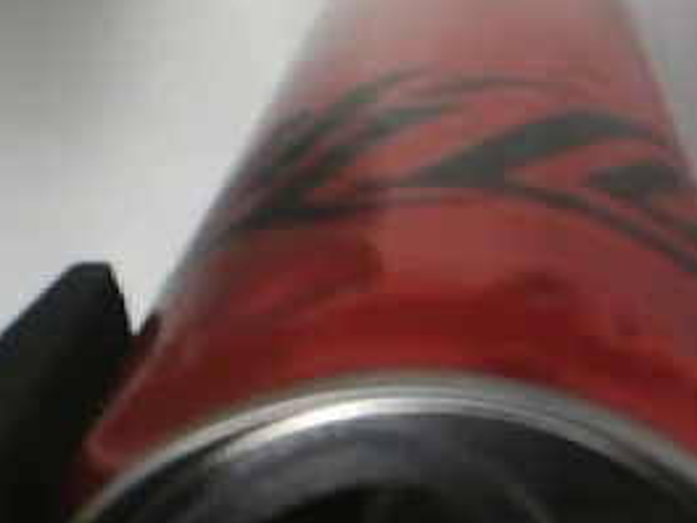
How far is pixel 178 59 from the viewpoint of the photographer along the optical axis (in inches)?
8.68

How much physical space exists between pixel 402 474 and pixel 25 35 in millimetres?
166

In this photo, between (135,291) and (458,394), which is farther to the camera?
(135,291)

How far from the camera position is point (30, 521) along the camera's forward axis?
9.4cm

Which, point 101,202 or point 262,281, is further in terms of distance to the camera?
point 101,202

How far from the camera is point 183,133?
8.92 inches

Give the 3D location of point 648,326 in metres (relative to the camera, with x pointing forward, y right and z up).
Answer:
(0.086, 0.020, -0.004)

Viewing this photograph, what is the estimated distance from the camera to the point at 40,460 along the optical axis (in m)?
0.096

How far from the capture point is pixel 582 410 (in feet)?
0.250

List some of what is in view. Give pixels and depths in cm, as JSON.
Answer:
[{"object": "can", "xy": [442, 199], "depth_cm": 9.4}]

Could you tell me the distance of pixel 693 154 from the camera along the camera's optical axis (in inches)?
8.24

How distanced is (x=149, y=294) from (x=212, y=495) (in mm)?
166

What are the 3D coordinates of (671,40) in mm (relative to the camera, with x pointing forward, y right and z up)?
(201, 51, 35)

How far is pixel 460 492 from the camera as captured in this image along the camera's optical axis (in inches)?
3.06

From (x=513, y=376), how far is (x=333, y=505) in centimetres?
1.3

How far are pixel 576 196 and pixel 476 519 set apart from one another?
0.030 meters

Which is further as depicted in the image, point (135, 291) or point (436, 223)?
point (135, 291)

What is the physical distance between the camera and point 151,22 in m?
0.218
